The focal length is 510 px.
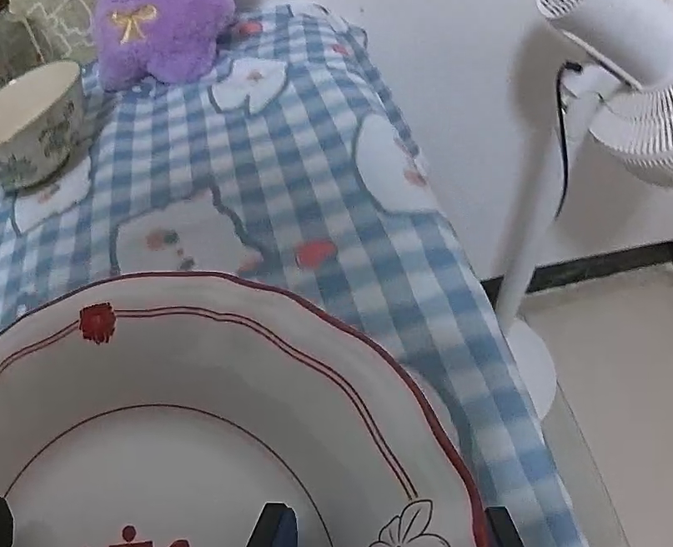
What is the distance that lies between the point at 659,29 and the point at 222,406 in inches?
20.06

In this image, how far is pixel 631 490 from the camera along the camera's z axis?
811 millimetres

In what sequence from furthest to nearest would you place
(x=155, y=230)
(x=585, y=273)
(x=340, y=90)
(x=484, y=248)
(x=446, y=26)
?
1. (x=585, y=273)
2. (x=484, y=248)
3. (x=446, y=26)
4. (x=340, y=90)
5. (x=155, y=230)

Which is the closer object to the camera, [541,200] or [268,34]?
[268,34]

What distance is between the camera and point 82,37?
470 millimetres

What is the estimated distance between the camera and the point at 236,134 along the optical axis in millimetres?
357

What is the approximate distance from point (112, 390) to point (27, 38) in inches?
17.48

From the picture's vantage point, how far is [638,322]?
104.0 centimetres

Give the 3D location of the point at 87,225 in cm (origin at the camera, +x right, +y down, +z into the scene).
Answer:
(-16.6, -3.9, 31.8)

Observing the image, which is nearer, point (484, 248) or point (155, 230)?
point (155, 230)

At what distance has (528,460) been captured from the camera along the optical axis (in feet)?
0.62

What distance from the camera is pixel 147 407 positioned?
5.52 inches

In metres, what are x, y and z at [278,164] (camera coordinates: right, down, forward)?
(-0.038, -0.071, 0.328)

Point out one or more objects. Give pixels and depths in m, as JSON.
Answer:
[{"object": "white floor fan", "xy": [660, 67], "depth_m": 0.417}]

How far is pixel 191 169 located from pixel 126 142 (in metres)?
0.08

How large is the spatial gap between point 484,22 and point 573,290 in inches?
28.96

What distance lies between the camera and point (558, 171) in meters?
0.57

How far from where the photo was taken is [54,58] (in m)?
0.48
